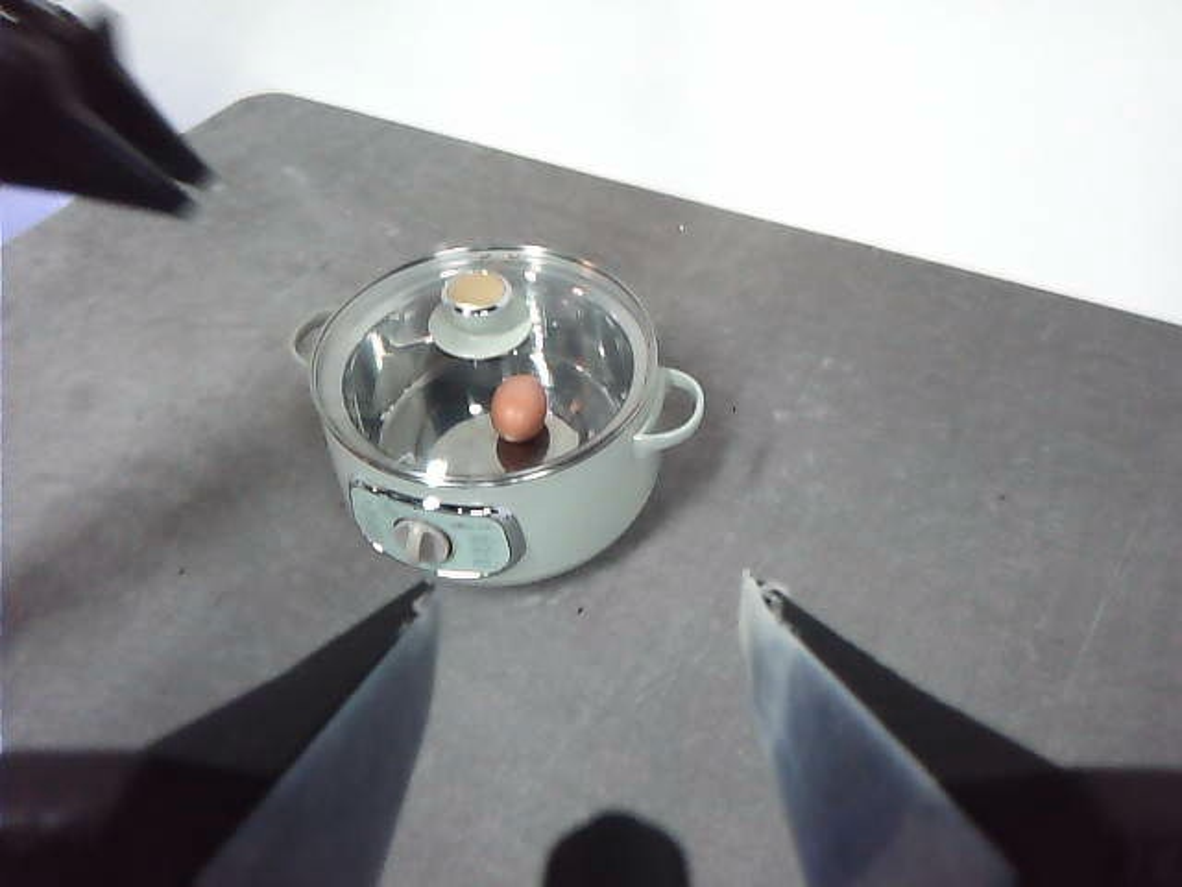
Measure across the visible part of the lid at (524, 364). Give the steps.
Real size ≈ 23.5 cm
Edges: (312, 370), (654, 361)
Size in the image = √((654 − 312)² + (370 − 361)²) = 342 px
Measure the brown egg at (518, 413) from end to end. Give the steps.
Real size ≈ 5.0 cm
Edges: (518, 376), (518, 442)
Size in the image = 442 − 376 = 66 px
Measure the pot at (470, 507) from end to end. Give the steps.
Real size ≈ 24.3 cm
Edges: (344, 497), (652, 326)
Size in the image = √((652 − 344)² + (497 − 326)²) = 352 px
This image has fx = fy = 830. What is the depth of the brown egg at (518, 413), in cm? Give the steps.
Distance = focal length × real size / size in the image = 830 × 5.0 / 66 = 62.9 cm
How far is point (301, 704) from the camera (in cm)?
8.7
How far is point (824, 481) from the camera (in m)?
0.666
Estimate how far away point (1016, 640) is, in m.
0.572
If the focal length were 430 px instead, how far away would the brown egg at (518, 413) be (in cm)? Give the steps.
Distance = focal length × real size / size in the image = 430 × 5.0 / 66 = 32.6 cm
